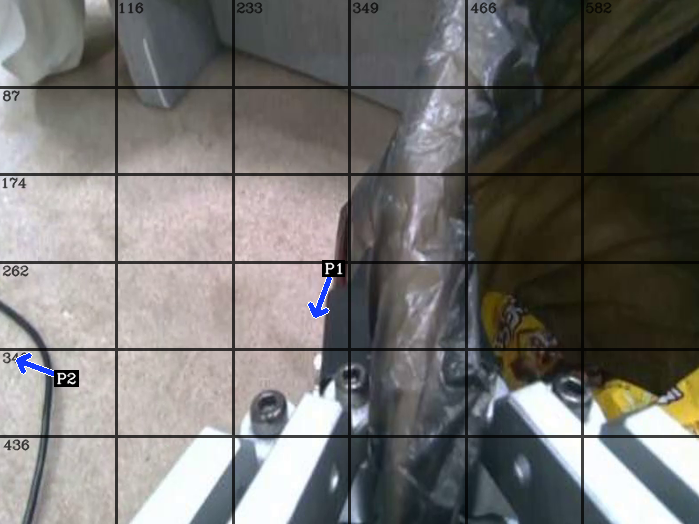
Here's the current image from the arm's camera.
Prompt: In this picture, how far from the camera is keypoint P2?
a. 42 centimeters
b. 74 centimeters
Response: a

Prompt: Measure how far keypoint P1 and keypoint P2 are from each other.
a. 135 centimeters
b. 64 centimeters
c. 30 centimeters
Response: c

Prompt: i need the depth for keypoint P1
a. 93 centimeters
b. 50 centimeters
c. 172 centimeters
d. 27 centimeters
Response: b

